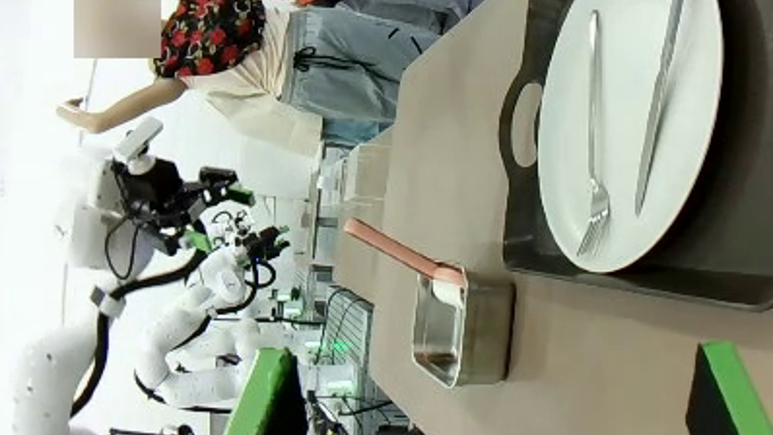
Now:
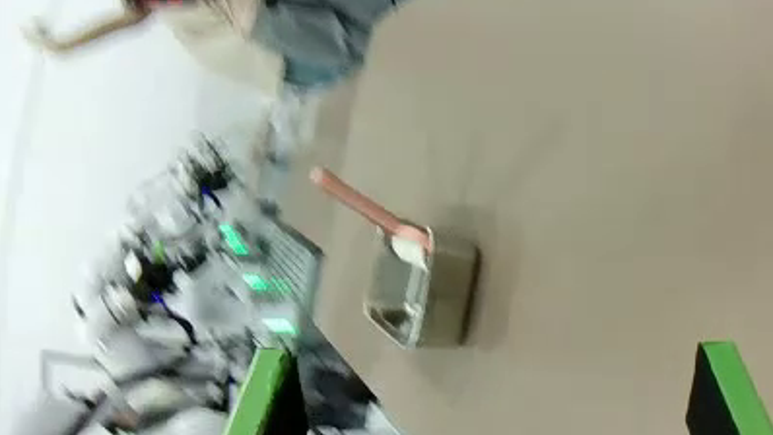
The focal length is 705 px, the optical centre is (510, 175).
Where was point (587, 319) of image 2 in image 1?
[620, 342]
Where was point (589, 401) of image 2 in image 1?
[628, 423]
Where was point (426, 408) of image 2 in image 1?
out of view
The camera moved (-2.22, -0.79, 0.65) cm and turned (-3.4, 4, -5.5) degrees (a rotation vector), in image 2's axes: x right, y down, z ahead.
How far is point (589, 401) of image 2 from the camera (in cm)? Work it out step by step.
In image 1: (628, 423)
Lens distortion: too large to triangulate
Estimated depth ≈ 48.9 cm
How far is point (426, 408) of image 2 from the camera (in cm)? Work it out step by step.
In image 1: out of view, so can't triangulate
Estimated depth ≈ 73.7 cm
